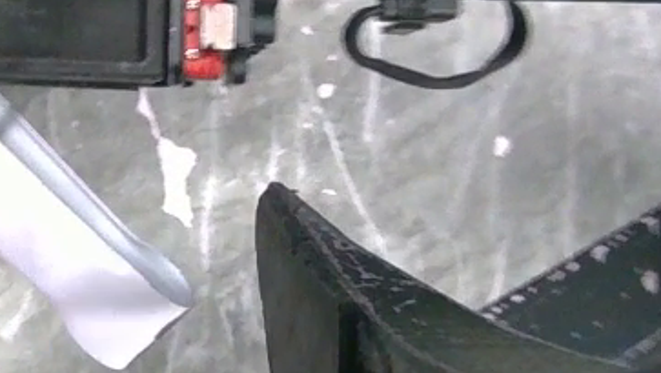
[request] depth of the point at [141, 51]
A) 162 millimetres
B) 336 millimetres
C) 695 millimetres
D) 78 millimetres
[reply] A) 162 millimetres
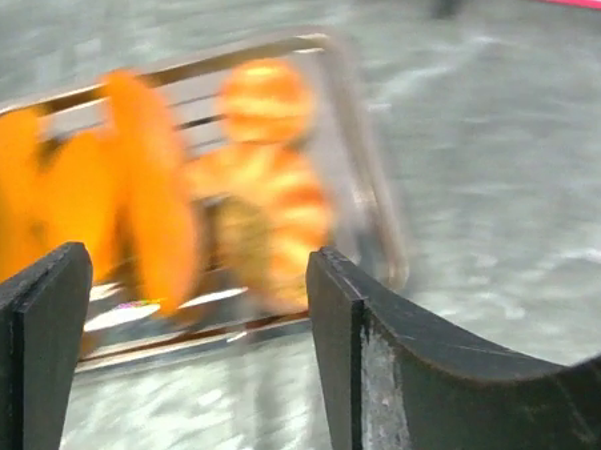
[request] depth of the point at [209, 193]
A) 917 millimetres
B) 423 millimetres
[reply] B) 423 millimetres
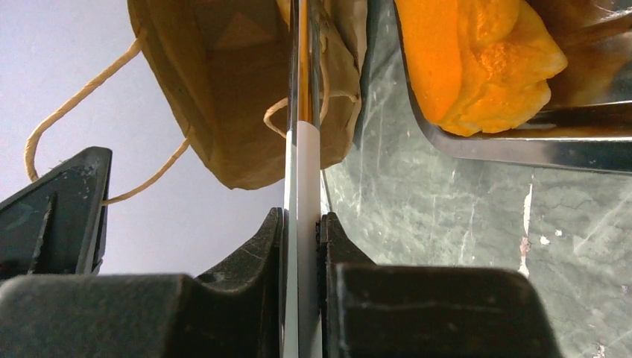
[request] depth of the point at [537, 30]
A) 57 millimetres
B) 31 millimetres
C) 106 millimetres
[reply] C) 106 millimetres
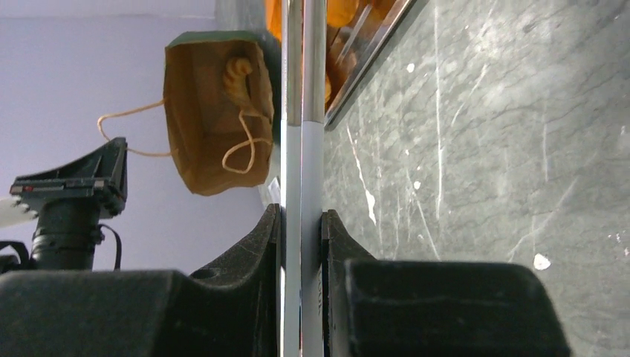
[request] depth of the point at [307, 63]
A) 260 millimetres
B) 129 millimetres
[reply] B) 129 millimetres
